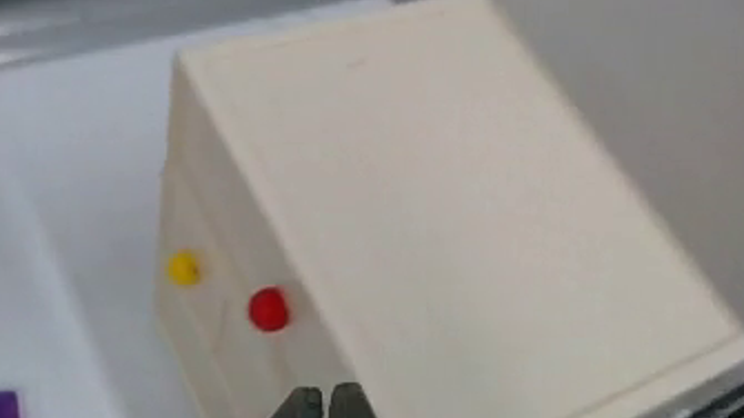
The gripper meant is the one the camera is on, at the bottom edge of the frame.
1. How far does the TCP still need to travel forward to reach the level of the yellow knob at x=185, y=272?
223 mm
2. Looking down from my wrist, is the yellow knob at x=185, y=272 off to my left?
Yes
